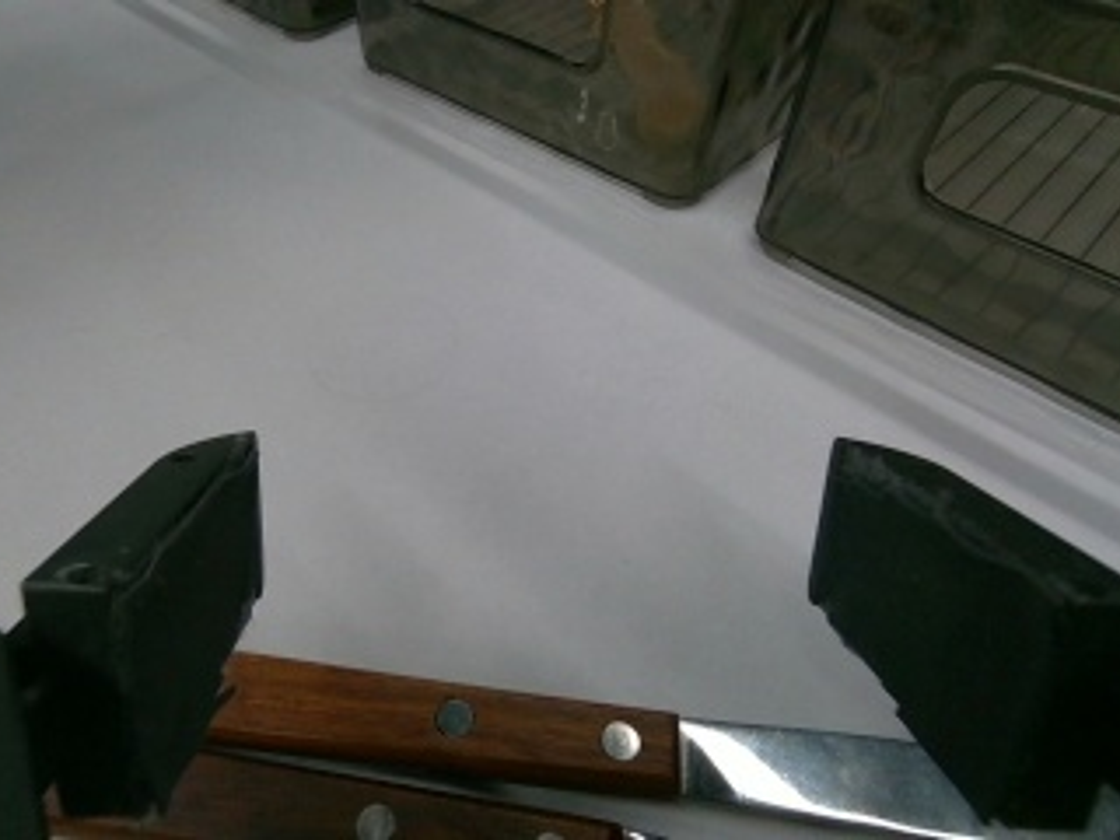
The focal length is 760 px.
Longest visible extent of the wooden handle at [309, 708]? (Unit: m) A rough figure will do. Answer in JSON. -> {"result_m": 0.07}
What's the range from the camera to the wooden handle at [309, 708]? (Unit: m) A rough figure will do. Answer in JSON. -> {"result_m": 0.13}
